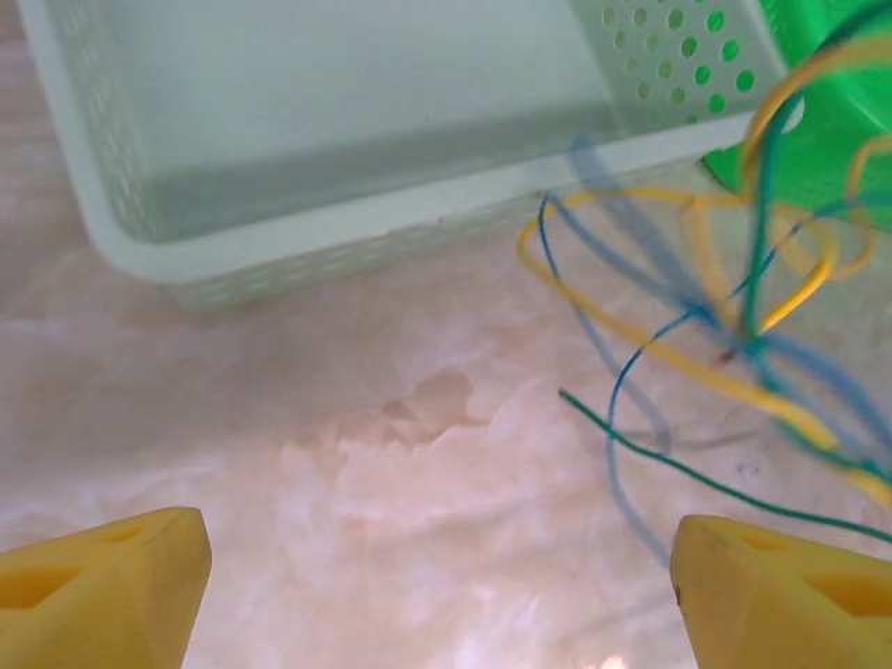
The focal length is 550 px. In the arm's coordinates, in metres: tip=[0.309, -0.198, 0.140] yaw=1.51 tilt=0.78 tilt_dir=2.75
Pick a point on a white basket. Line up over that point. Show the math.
White basket: at (265, 147)
Where the gripper would land: (338, 514)
Error right in the picture ≈ -0.040 m
Error up in the picture ≈ 0.149 m
Picture right, in the arm's axes = (cos(yaw), sin(yaw)) = (cos(1.51), sin(1.51)) = (0.061, 0.998)
Picture up, in the arm's axes = (-sin(yaw), cos(yaw)) = (-0.998, 0.061)
Move = error right * picture right + error up * picture up = -0.040 * (0.061, 0.998) + 0.149 * (-0.998, 0.061) = (-0.151, -0.031) m
Target = tip + move = (0.309, -0.198) + (-0.151, -0.031) = (0.158, -0.229) m
Distance to move = sqrt((-0.151)^2 + (-0.031)^2) = 0.154 m
Lined up already (within 0.02 m)? 0.154 >= 0.02, so no
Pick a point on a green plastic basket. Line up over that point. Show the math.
Green plastic basket: at (850, 105)
Where the gripper would land: (338, 514)
Error right in the picture ≈ 0.166 m
Error up in the picture ≈ 0.146 m
Picture right, in the arm's axes = (cos(yaw), sin(yaw)) = (cos(1.51), sin(1.51)) = (0.061, 0.998)
Picture up, in the arm's axes = (-sin(yaw), cos(yaw)) = (-0.998, 0.061)
Move = error right * picture right + error up * picture up = 0.166 * (0.061, 0.998) + 0.146 * (-0.998, 0.061) = (-0.136, 0.175) m
Target = tip + move = (0.309, -0.198) + (-0.136, 0.175) = (0.173, -0.023) m
Distance to move = sqrt((-0.136)^2 + 0.175^2) = 0.222 m
Lined up already (within 0.02 m)? 0.222 >= 0.02, so no
